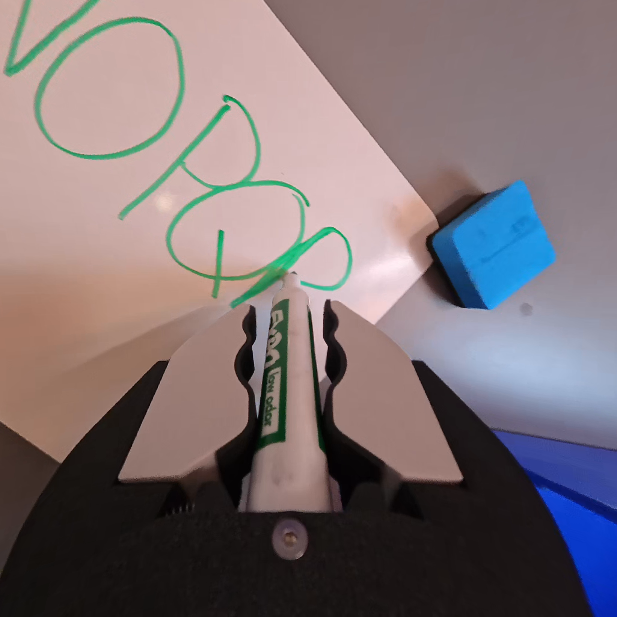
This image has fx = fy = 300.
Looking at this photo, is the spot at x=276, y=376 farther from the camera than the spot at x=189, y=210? no
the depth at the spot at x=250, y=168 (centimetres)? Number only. 15.3
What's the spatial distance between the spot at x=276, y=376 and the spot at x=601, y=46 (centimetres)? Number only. 26.3
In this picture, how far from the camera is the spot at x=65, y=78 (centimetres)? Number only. 13.2
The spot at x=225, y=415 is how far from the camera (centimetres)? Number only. 7.3
